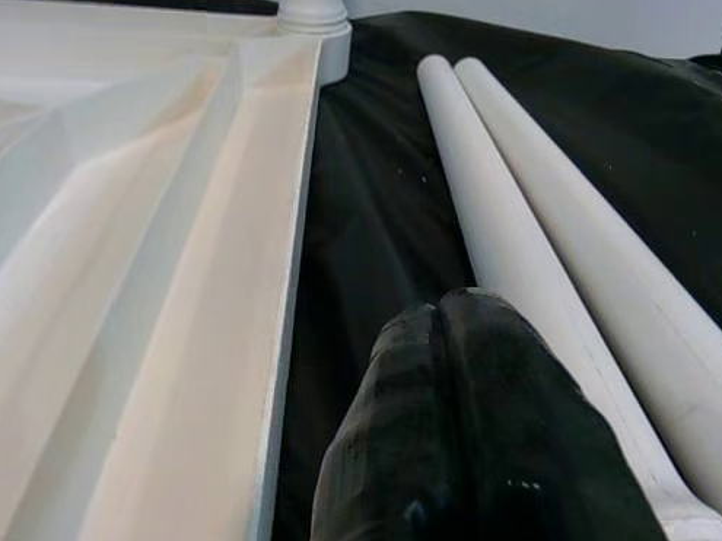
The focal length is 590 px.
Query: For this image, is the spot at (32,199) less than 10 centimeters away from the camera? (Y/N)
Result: N
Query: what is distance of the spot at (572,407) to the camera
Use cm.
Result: Approximately 6.4 centimeters.
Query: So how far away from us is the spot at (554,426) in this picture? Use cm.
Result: 6.1 centimeters, roughly.
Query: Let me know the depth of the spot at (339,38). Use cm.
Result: The camera is 44.7 centimeters from the spot at (339,38).
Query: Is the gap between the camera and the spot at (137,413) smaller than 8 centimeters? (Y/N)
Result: N
